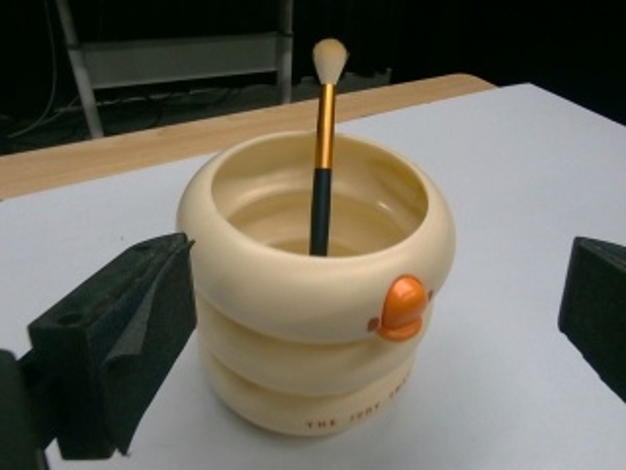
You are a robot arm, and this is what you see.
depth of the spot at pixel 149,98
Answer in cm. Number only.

192.6

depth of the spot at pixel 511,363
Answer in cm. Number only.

21.7

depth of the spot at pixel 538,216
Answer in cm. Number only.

32.2

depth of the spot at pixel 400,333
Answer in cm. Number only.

13.1

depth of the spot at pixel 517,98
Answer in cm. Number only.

51.1

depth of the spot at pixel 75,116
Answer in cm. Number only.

182.1

